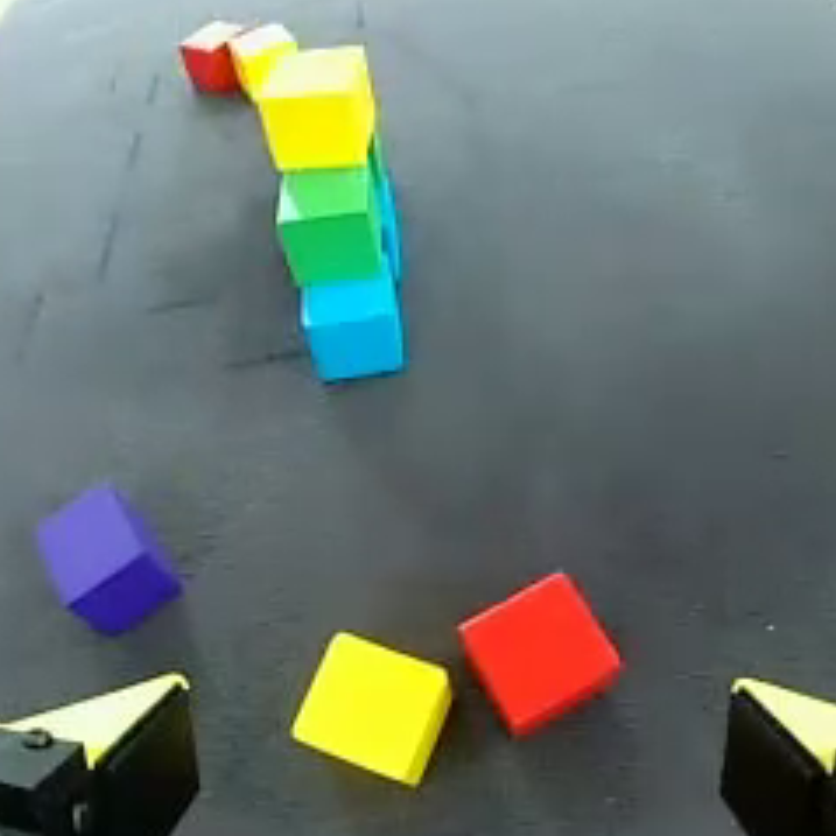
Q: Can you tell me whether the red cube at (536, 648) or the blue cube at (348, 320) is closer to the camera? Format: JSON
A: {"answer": "red cube"}
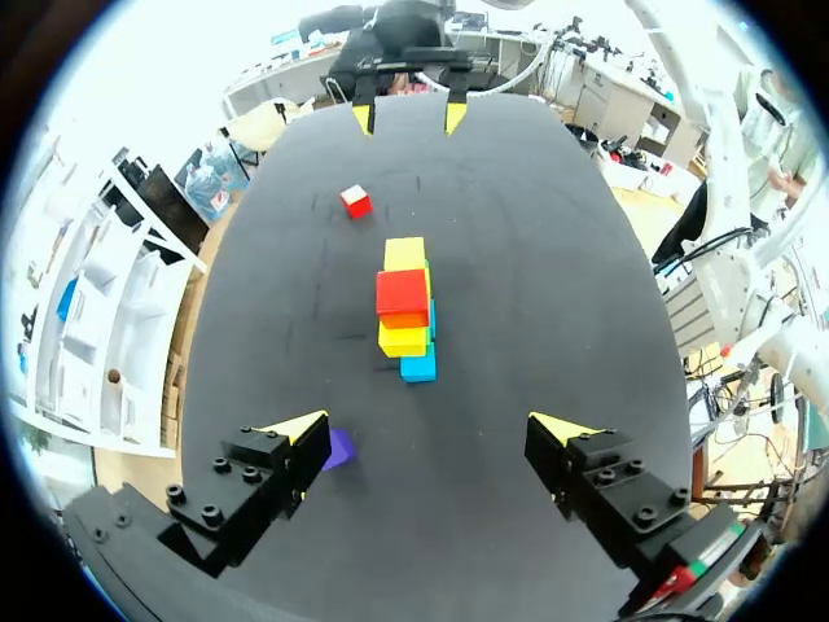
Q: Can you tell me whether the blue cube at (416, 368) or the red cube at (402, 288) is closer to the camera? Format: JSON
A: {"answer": "red cube"}
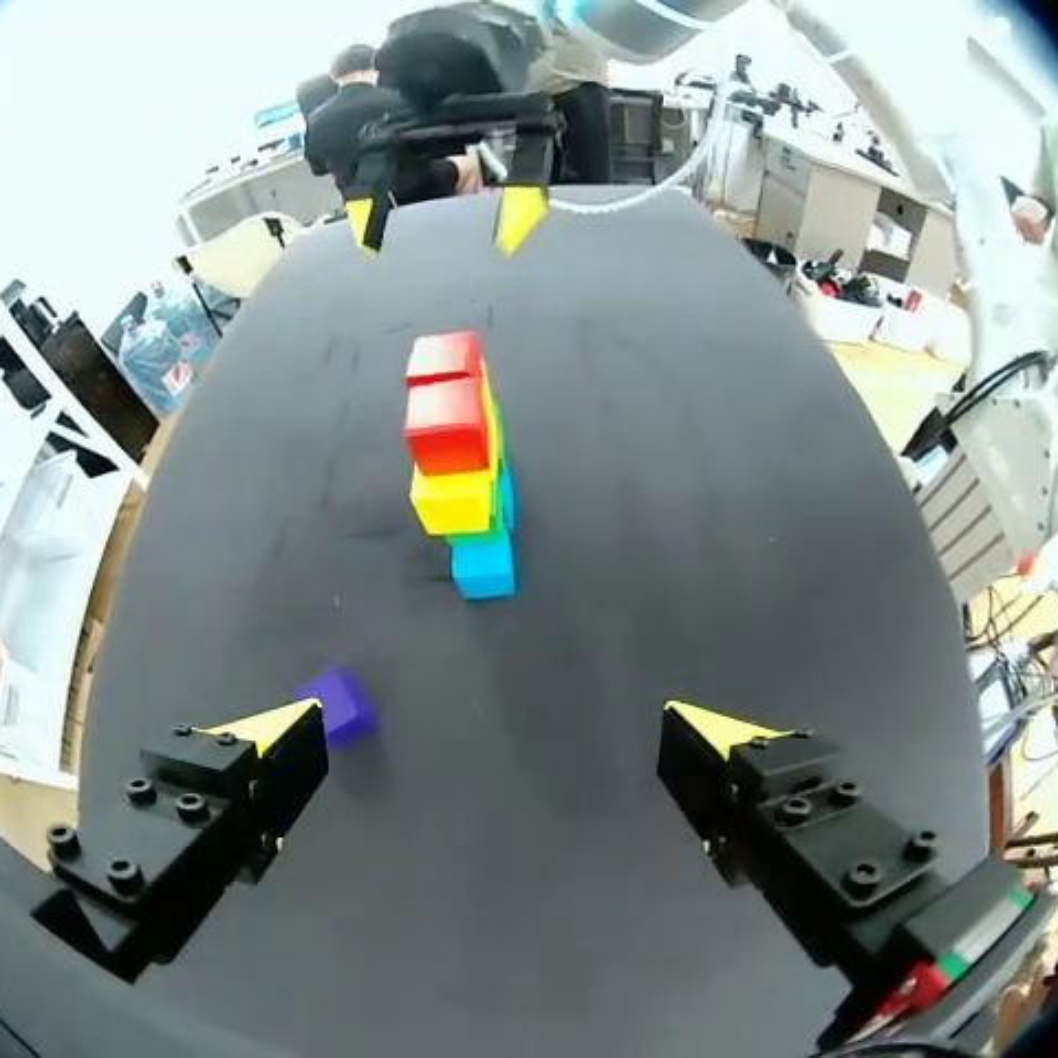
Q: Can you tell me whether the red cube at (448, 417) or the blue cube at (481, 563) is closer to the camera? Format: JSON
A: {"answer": "red cube"}
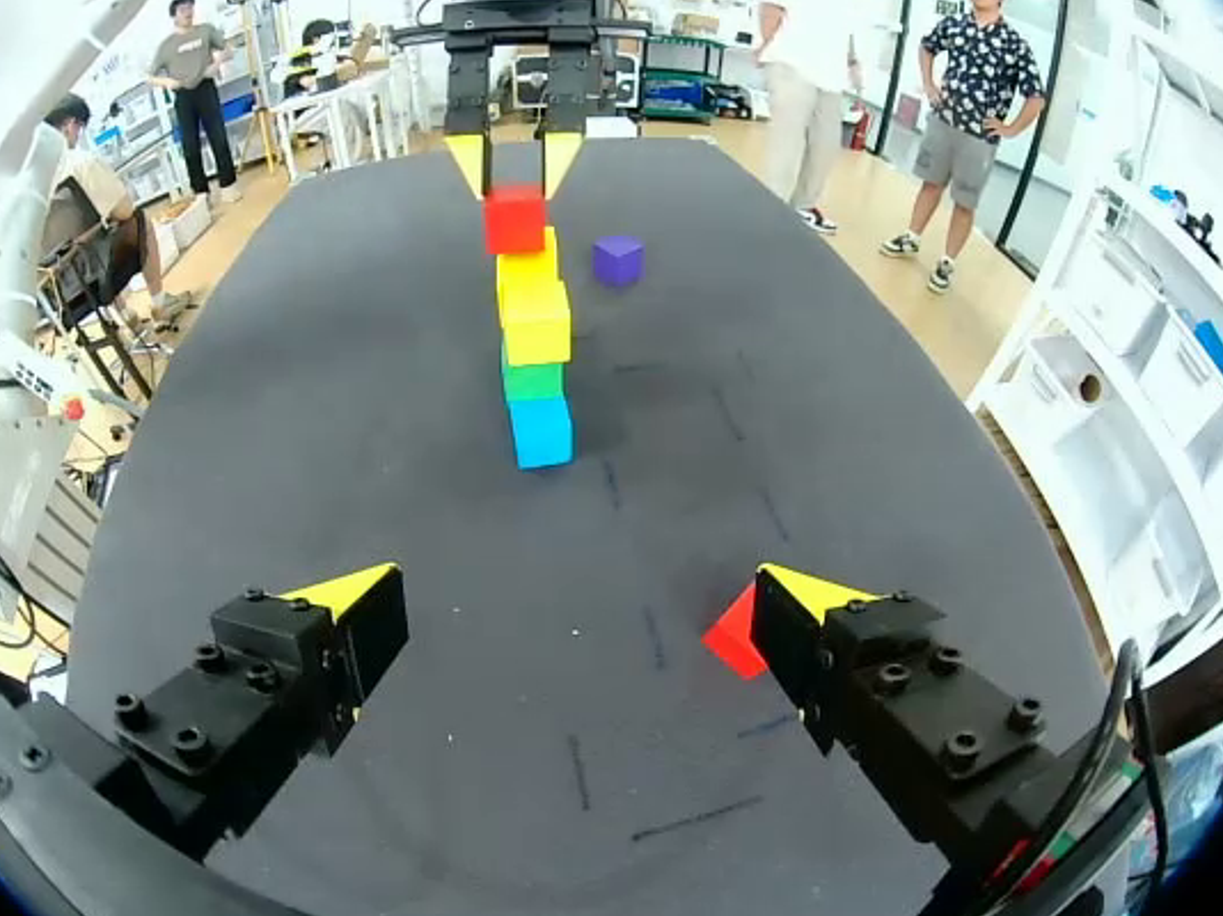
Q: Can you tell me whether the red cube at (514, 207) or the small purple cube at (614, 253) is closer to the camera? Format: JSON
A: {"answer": "red cube"}
